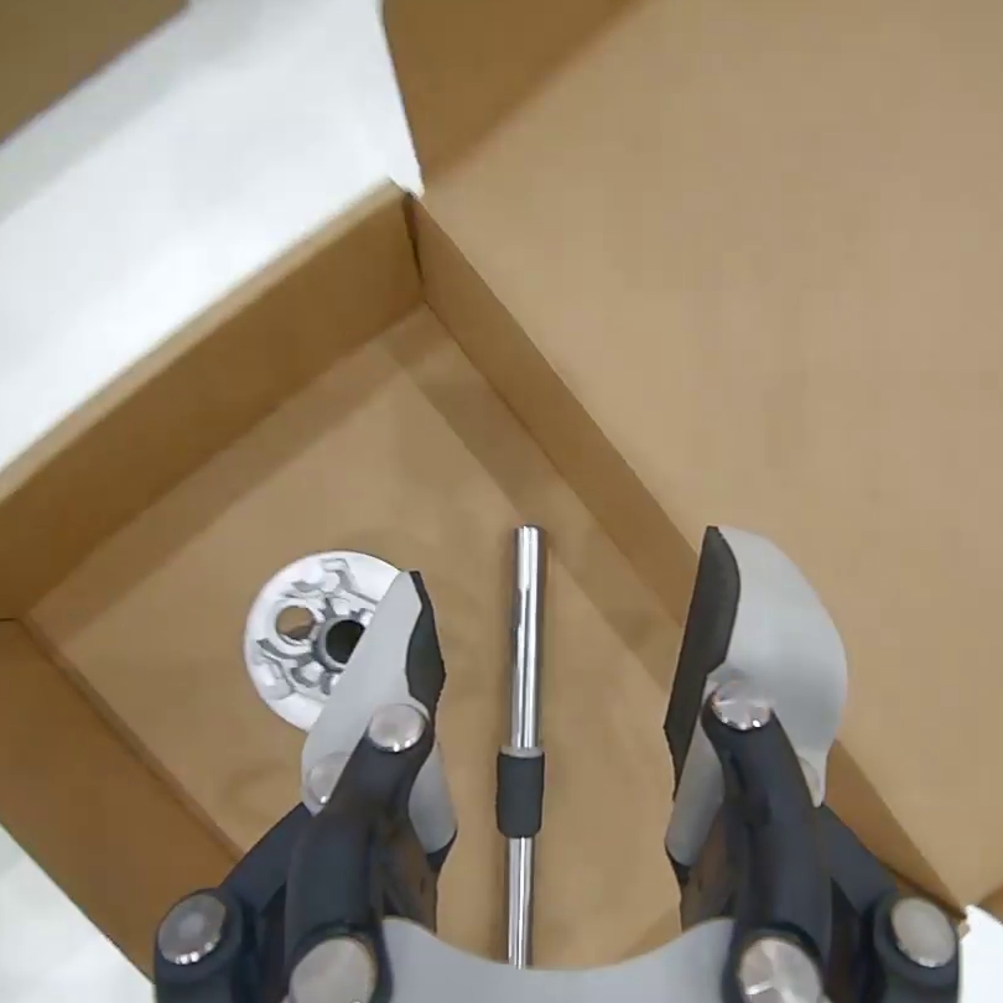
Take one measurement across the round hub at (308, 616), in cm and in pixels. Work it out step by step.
True size ≈ 6.7 cm
Edges: (263, 701), (345, 551)
Size in the image = sqrt((345 - 263)^2 + (701 - 551)^2) = 171 px
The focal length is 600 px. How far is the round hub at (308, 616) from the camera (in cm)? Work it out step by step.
Depth = focal length * true size / size in the image = 600 * 6.7 / 171 = 23.5 cm
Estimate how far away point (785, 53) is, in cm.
16.9
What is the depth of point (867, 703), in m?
0.199
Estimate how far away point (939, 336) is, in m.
0.182
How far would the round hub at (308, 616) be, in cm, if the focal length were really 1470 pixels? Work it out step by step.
Depth = focal length * true size / size in the image = 1470 * 6.7 / 171 = 57.6 cm
